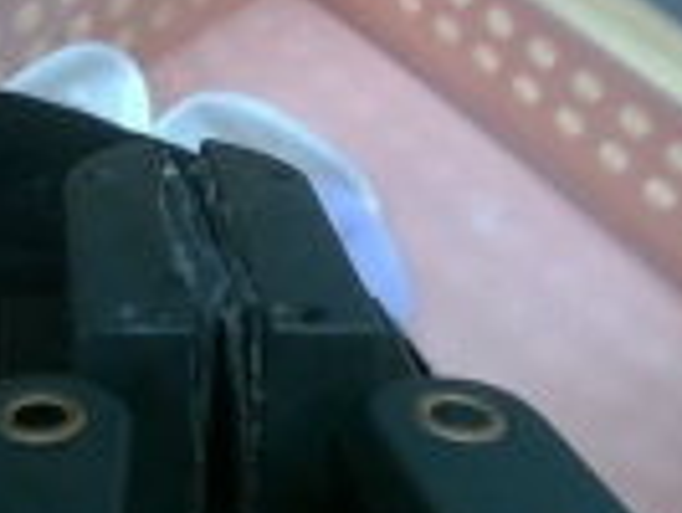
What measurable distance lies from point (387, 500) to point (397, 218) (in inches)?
10.20

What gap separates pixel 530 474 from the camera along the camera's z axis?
71 millimetres

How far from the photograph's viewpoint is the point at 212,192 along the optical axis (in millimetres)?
109

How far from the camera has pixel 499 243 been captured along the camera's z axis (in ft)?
1.078

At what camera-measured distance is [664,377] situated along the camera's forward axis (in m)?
0.314

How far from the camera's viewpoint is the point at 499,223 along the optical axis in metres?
0.332

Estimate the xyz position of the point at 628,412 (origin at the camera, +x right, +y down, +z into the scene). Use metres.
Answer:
(0.069, 0.039, 0.308)

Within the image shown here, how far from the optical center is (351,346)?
0.081 m

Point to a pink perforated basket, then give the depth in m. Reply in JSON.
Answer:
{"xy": [638, 151], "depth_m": 0.314}

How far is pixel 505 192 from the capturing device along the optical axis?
0.337m

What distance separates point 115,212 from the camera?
9.6 centimetres

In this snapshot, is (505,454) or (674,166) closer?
(505,454)

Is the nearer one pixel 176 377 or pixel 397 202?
pixel 176 377

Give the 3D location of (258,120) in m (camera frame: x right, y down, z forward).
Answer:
(-0.023, -0.038, 0.312)

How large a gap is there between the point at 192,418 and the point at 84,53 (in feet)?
0.806

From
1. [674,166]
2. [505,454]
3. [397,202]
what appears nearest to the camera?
[505,454]

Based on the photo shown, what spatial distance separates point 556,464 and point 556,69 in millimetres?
257

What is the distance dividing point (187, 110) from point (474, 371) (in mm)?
104
